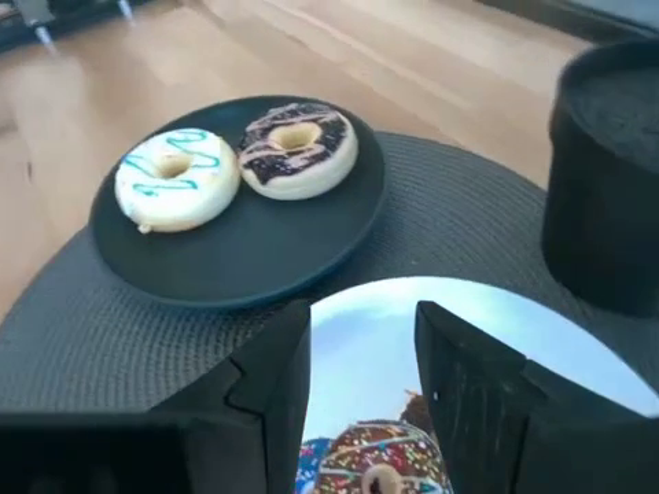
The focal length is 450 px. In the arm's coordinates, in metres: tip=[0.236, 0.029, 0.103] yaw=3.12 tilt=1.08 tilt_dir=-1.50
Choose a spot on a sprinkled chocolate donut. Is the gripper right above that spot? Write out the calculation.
Sprinkled chocolate donut: pixel (371, 460)
Going straight down, the gripper lands at: (391, 426)
Gap right in the image ≈ -0.008 m
Gap up in the image ≈ -0.011 m
Image right, in the arm's axes = (cos(yaw), sin(yaw)) = (cos(3.12), sin(3.12)) = (-1.000, 0.022)
Image up, in the arm's axes = (-sin(yaw), cos(yaw)) = (-0.022, -1.000)
Move = gap right * image right + gap up * image up = -0.008 * (-1.000, 0.022) + (-0.011) * (-0.022, -1.000) = (0.008, 0.011) m
Target = tip + move = (0.236, 0.029) + (0.008, 0.011) = (0.244, 0.040) m
Length of the move = sqrt(0.008^2 + 0.011^2) = 0.014 m
Lined up (within 0.02 m)? 0.014 < 0.02, so yes
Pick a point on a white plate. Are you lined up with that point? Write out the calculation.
White plate: pixel (547, 336)
Going straight down, the gripper lands at: (391, 426)
Gap right in the image ≈ 0.077 m
Gap up in the image ≈ 0.049 m
Image right, in the arm's axes = (cos(yaw), sin(yaw)) = (cos(3.12), sin(3.12)) = (-1.000, 0.022)
Image up, in the arm's axes = (-sin(yaw), cos(yaw)) = (-0.022, -1.000)
Move = gap right * image right + gap up * image up = 0.077 * (-1.000, 0.022) + 0.049 * (-0.022, -1.000) = (-0.078, -0.047) m
Target = tip + move = (0.236, 0.029) + (-0.078, -0.047) = (0.158, -0.018) m
Length of the move = sqrt((-0.078)^2 + (-0.047)^2) = 0.091 m
Lined up (within 0.02 m)? 0.091 >= 0.02, so no
